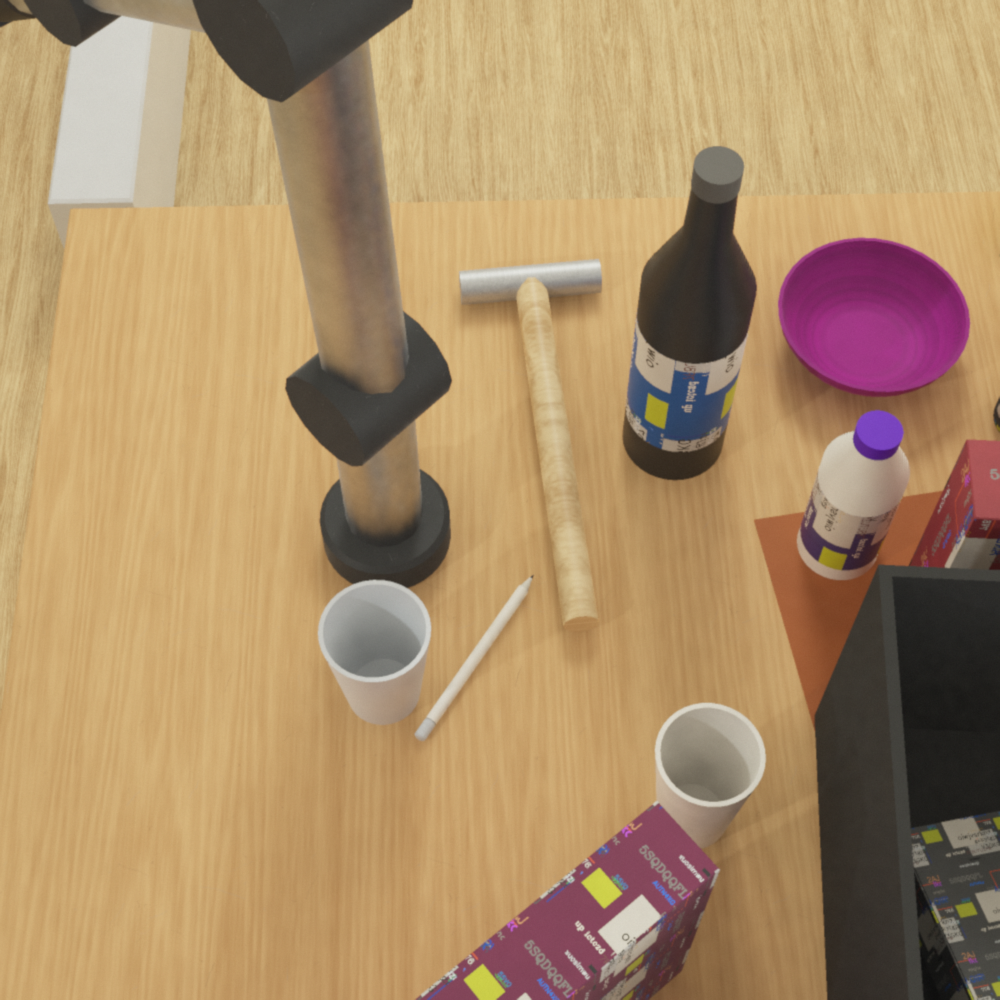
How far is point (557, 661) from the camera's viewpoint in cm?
114.4

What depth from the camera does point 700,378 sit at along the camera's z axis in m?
1.10

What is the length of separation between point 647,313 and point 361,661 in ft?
1.01

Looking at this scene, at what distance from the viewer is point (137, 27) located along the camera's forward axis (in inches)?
87.79

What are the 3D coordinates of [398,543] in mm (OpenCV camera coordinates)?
(-71, 30, 1150)

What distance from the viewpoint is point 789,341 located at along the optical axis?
123.0 centimetres

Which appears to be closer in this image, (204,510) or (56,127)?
(204,510)

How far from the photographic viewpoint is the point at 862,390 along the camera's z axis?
1.21 m

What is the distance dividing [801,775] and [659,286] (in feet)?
1.11

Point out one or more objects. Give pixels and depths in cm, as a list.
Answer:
- pen (472, 661): 113.5 cm
- bottle (854, 498): 108.3 cm

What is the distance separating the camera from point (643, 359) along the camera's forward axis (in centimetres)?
111.6

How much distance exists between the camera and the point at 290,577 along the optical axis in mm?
1177

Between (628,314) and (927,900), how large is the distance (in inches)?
20.28

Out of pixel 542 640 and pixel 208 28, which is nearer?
pixel 208 28

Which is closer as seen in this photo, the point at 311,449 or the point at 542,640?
the point at 542,640

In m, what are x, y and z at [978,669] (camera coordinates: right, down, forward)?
(0.299, 0.106, 1.029)

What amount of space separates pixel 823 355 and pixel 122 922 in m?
0.66

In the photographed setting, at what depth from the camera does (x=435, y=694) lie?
3.713ft
